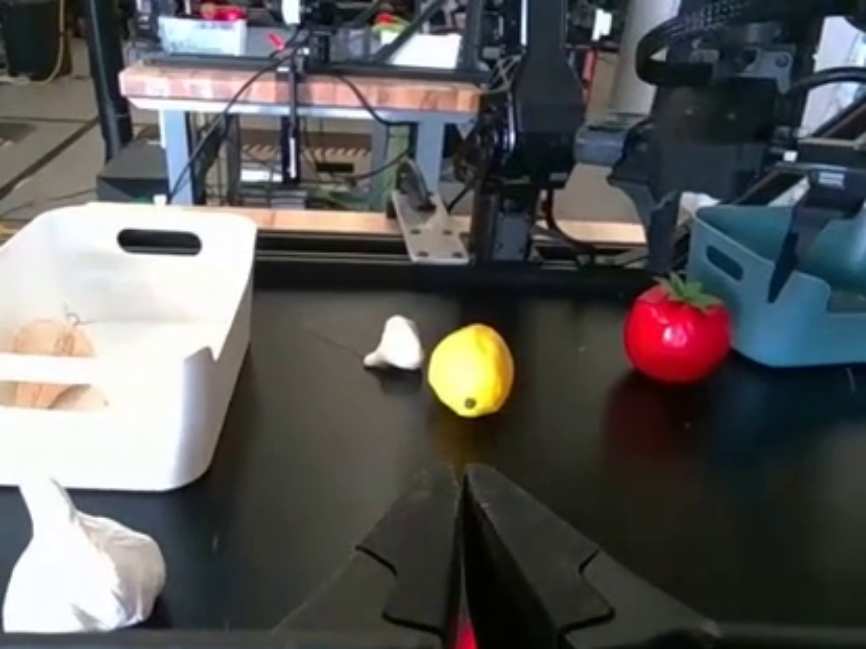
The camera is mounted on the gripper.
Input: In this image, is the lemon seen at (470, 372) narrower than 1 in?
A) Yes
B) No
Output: B)
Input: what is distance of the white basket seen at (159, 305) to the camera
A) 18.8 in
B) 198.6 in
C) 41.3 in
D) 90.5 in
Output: A)
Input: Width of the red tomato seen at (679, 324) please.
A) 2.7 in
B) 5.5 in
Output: A)
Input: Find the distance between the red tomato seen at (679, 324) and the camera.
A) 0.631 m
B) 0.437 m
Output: B)
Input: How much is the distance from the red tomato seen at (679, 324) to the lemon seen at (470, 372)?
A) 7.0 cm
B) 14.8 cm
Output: B)
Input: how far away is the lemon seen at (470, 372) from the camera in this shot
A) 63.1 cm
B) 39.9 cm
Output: B)
